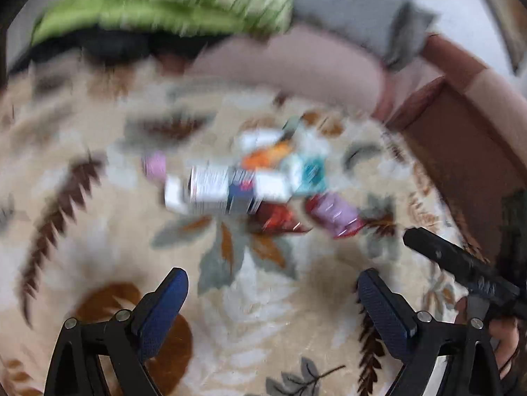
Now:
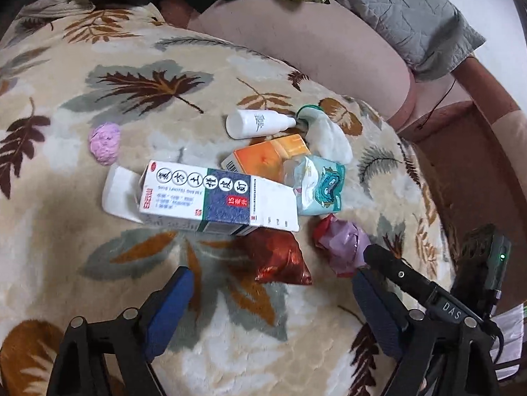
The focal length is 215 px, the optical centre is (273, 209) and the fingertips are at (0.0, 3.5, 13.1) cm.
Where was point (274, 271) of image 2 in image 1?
[276, 223]
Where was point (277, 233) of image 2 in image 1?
[275, 204]
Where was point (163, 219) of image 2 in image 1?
[205, 204]
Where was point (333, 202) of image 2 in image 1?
[317, 185]
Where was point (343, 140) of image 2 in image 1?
[321, 140]
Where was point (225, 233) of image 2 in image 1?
[244, 210]
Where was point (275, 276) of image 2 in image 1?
[276, 228]
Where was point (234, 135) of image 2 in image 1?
[241, 148]
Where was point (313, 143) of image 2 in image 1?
[297, 146]
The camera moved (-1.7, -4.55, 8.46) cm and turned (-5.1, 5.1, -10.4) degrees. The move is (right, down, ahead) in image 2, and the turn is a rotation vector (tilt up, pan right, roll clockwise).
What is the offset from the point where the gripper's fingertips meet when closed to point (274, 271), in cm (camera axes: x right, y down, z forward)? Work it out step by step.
Match in image 1: (276, 223)
Lens distortion: small
Corrected for the turn = (276, 223) rotated by (5.1, -5.1, 10.4) degrees = (256, 203)
Shift in y = 203 - 271 = -68 px
Pixels from centre = 203 - 209 = -6 px
Depth = (focal length * move down - pixels from centre * move ahead) / shift = (215 * (-4.55) - (-6) * 8.46) / (-68) = (-978.25 - (-50.76)) / (-68) = -927.49 / (-68) = 13.6 cm
Right of the camera = (x - centre x) * depth / focal length = (274 - 273) * 13.6 / 215 = 0.1 cm
Down from the camera = (y - centre y) * depth / focal length = (271 - 209) * 13.6 / 215 = 3.9 cm
From the fingertips = (right, down, depth) - fingertips = (0.1, 3.9, 13.6) - (0.0, 3.5, 13.1) = (0.1, 0.4, 0.5) cm
Between the fingers? yes
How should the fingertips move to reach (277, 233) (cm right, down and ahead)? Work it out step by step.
Match in image 1: (275, 204)
Lens distortion: small
Corrected for the turn = (275, 204) rotated by (5.1, -5.1, 10.4) degrees = (258, 184)
Shift in y = 184 - 233 = -49 px
Pixels from centre = 184 - 209 = -25 px
Depth = (focal length * move down - pixels from centre * move ahead) / shift = (215 * (-4.55) - (-25) * 8.46) / (-49) = (-978.25 - (-211.5)) / (-49) = -766.75 / (-49) = 15.6 cm
Right of the camera = (x - centre x) * depth / focal length = (277 - 273) * 15.6 / 215 = 0.3 cm
Down from the camera = (y - centre y) * depth / focal length = (233 - 209) * 15.6 / 215 = 1.7 cm
From the fingertips = (right, down, depth) - fingertips = (0.3, 1.7, 15.6) - (0.0, 3.5, 13.1) = (0.3, -1.8, 2.5) cm
Between the fingers? no
